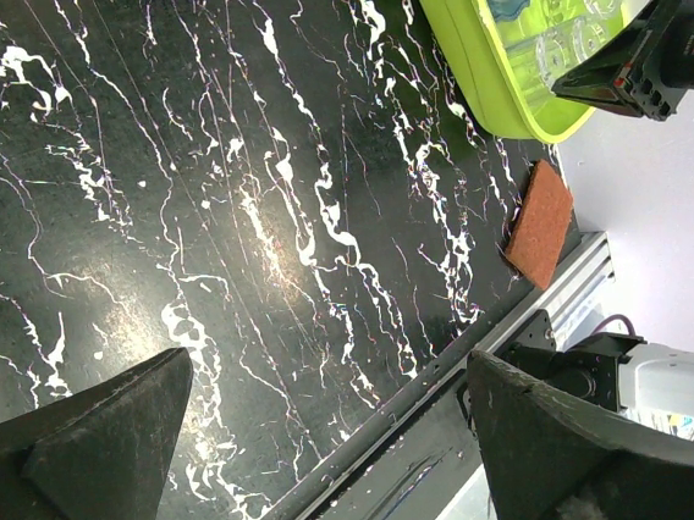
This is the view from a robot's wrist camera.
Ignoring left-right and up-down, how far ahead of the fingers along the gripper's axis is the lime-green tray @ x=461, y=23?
The lime-green tray @ x=461, y=23: 16.6 in.

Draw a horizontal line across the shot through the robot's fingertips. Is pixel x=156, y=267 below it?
No.

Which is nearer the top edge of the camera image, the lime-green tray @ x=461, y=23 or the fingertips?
The lime-green tray @ x=461, y=23 is closer to the top edge than the fingertips.

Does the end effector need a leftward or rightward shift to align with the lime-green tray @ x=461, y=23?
It's right for the lime-green tray @ x=461, y=23.

